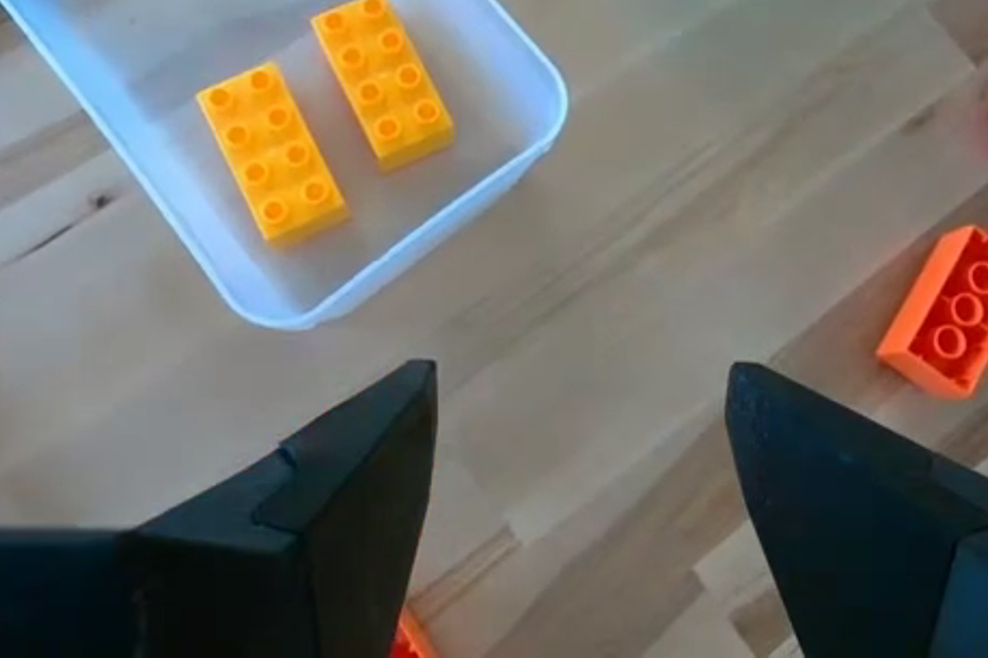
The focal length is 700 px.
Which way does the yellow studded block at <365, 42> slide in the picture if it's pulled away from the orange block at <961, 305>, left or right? Left
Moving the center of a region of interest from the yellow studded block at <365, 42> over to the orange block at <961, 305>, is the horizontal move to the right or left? Right
